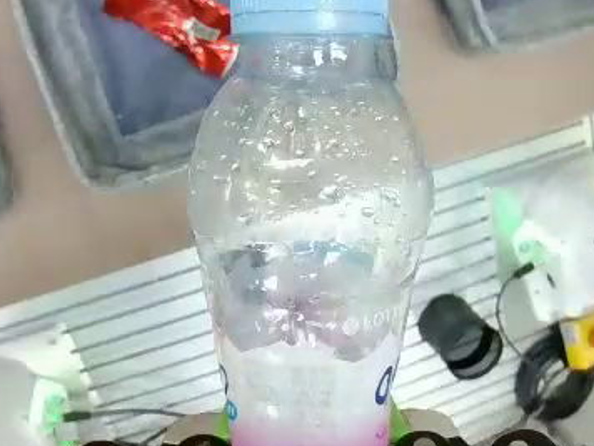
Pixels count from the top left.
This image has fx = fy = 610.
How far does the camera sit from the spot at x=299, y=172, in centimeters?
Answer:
It's roughly 9.3 cm from the lens.
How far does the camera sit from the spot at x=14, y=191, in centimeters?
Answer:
It's roughly 52.9 cm from the lens.
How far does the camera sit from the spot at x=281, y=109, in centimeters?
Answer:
It's roughly 9.5 cm from the lens.
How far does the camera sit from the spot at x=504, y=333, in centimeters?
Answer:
It's roughly 86.4 cm from the lens.
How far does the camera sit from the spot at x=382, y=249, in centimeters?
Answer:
It's roughly 9.6 cm from the lens.
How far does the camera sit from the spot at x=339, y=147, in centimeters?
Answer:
It's roughly 9.4 cm from the lens.
